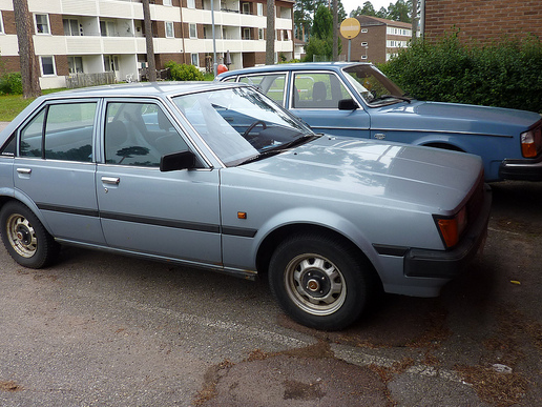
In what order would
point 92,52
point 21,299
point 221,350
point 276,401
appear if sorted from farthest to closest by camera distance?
point 92,52 → point 21,299 → point 221,350 → point 276,401

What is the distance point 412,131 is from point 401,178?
286 cm

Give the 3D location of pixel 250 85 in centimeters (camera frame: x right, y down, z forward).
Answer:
(-20, -115, 521)

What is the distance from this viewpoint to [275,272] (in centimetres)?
380

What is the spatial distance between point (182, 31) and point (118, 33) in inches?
257

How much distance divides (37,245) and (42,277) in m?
0.31

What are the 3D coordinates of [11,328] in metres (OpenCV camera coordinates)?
(-1.99, 0.96, 4.04)

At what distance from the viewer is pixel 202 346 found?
146 inches

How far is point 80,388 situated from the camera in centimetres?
327

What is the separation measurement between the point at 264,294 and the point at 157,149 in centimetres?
150

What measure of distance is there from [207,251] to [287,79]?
3.73 m

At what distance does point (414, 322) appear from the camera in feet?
12.9

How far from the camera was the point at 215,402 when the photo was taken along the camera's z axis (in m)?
3.10

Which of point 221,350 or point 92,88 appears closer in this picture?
point 221,350

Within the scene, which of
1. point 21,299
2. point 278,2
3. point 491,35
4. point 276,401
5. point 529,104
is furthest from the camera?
point 278,2

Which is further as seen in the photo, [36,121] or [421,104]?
[421,104]

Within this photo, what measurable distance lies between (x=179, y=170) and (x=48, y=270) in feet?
6.75

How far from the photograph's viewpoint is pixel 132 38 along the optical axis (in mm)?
42308

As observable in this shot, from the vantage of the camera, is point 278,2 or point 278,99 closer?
point 278,99

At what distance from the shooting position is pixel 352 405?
3.03 meters

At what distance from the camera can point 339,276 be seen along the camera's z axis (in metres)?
3.67

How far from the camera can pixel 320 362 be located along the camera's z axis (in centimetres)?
346

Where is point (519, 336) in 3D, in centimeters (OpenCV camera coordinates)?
(171, 91, 371)
